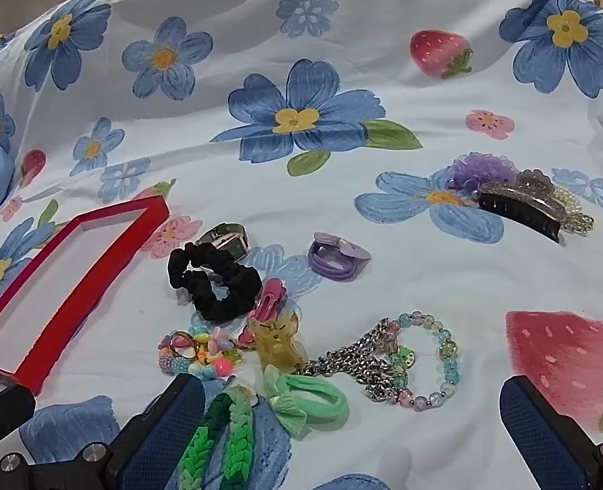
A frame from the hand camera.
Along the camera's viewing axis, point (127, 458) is 6.4 cm out.
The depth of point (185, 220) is 41.2 cm.
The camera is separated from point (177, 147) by 57.5 cm.
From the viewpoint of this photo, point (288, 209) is 36.3 cm away.
